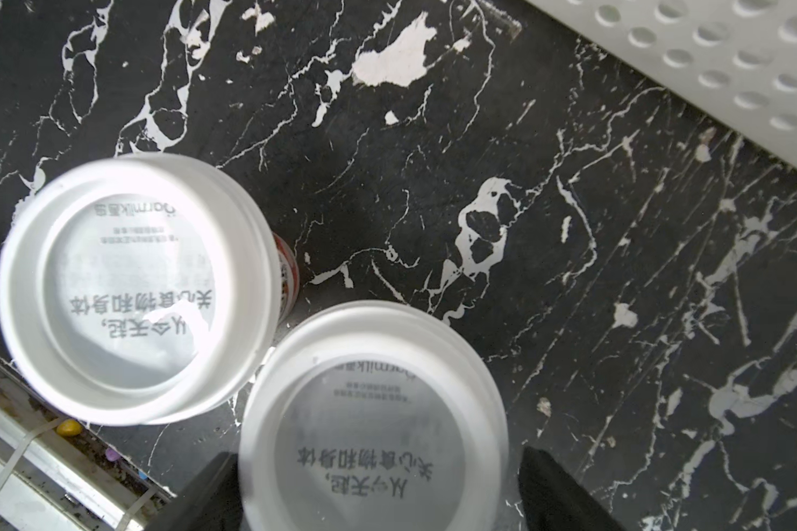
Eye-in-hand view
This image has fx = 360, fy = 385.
Determine if the yogurt jar at x=149, y=274 is positioned left of the end effector.
Yes.
The white perforated basket at x=776, y=41 sideways from the fingers: how far in m? A rough figure will do.
0.12 m right to line up with the white perforated basket at x=776, y=41.
vertical distance from gripper axis to the yogurt jar at x=149, y=274 (gripper frame) in m? A rough figure will do.
Around 0.04 m up, I think.
Would a 0.014 m advance of the TCP along its approach vector fall short of the yogurt jar at x=149, y=274?
Yes.
distance camera the white perforated basket at x=776, y=41
Give it in m. A rough figure will do.
Somewhere near 0.11 m.
